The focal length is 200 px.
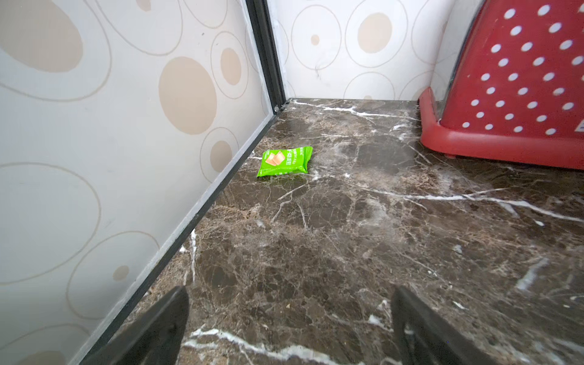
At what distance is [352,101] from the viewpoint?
409 millimetres

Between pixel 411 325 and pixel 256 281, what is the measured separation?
0.16 metres

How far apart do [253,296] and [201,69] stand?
32.3 cm

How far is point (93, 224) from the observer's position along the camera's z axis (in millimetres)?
232

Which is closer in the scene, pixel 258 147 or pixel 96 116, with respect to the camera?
pixel 96 116

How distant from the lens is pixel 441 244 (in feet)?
0.66

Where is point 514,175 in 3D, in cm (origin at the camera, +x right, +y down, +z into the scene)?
(25.9, -0.7, 23.4)

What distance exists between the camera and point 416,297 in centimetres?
7.9

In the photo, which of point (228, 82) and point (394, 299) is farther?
point (228, 82)

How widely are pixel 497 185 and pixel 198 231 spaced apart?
0.36 metres

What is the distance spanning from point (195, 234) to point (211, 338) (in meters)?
0.12

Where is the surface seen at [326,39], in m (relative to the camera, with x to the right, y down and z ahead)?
(0.072, -0.264, 0.401)

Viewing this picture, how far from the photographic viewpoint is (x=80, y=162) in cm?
21.4

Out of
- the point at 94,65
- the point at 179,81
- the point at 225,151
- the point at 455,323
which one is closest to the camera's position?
the point at 455,323

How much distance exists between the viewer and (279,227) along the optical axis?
9.73 inches

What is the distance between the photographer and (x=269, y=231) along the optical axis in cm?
24.6

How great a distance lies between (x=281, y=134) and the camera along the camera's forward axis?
379 millimetres

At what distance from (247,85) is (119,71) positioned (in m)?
0.24

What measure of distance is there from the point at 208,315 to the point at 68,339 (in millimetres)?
179

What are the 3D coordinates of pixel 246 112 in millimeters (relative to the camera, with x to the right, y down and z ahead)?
(-95, -143, 444)

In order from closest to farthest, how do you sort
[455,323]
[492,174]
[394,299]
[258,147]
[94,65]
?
[394,299] → [455,323] → [94,65] → [492,174] → [258,147]

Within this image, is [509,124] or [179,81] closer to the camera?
[509,124]

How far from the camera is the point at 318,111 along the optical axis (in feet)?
1.35
